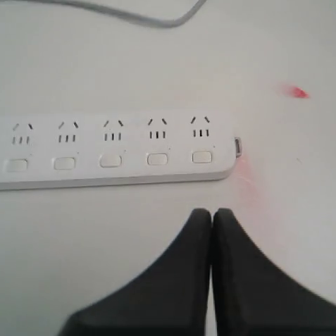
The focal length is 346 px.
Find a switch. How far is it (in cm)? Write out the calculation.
Position in the image: (110, 160)
Edges: (99, 160), (121, 160)
Size in the image = 121 - 99 = 22 px
True size: about 2.0 cm
Depth = focal length * true size / size in the image = 346 * 2.0 / 22 = 31.5 cm
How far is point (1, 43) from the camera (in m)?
0.39
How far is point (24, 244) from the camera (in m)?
0.30
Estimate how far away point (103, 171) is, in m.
0.32
